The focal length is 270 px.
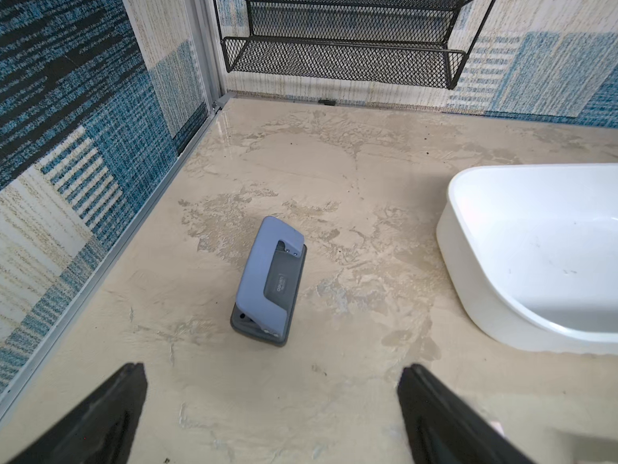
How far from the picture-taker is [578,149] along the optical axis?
16.68 inches

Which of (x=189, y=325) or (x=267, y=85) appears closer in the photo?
(x=189, y=325)

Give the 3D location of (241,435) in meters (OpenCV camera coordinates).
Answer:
(-0.052, 0.145, 0.204)

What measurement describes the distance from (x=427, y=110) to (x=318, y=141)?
0.685 ft

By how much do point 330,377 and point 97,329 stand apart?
0.739ft

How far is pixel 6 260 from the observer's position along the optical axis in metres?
0.232

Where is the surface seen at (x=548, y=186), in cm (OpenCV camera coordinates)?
(24.7, -4.5, 31.5)

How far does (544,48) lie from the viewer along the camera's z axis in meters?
0.435

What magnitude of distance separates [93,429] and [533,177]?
387 millimetres

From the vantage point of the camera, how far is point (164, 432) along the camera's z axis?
20.1 cm

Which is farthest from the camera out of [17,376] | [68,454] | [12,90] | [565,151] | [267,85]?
[267,85]

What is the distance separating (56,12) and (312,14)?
0.355 m

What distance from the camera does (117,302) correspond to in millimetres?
257

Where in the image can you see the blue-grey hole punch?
[271,282]

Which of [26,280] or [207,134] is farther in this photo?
[207,134]

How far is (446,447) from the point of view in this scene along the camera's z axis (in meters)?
0.083

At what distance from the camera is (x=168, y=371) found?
0.739ft

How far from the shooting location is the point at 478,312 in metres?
0.249
